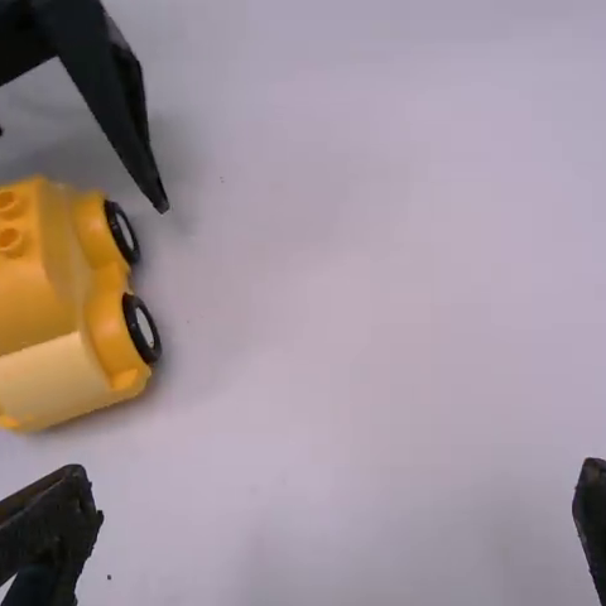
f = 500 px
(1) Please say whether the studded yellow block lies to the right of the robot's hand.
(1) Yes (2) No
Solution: 2
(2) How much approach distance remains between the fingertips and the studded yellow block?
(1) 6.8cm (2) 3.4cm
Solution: 1
